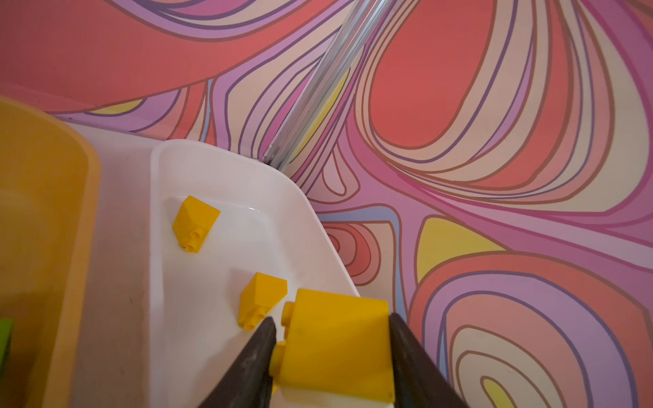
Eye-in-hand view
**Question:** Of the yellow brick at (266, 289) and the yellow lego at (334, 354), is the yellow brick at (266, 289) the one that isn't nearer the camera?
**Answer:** yes

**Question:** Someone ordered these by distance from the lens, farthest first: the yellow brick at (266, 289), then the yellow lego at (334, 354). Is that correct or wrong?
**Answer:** correct

